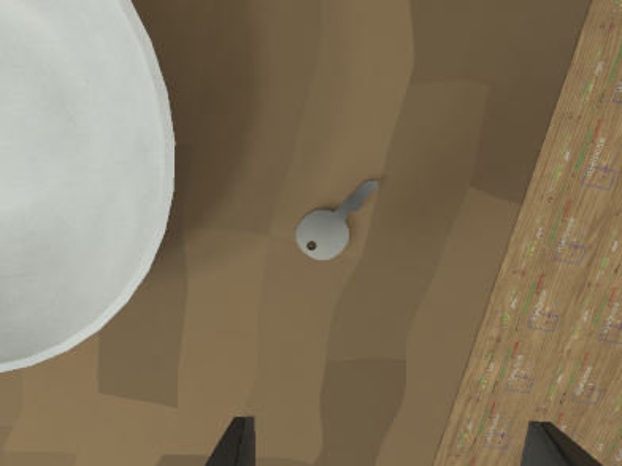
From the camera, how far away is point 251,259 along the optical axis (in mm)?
191

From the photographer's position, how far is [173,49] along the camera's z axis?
0.17 meters

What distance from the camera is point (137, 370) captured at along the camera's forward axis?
20.6 centimetres

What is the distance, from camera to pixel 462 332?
0.664ft

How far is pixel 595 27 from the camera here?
0.90 metres

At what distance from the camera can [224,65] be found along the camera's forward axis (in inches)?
6.59

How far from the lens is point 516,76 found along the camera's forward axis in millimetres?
170

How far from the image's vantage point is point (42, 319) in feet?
0.55
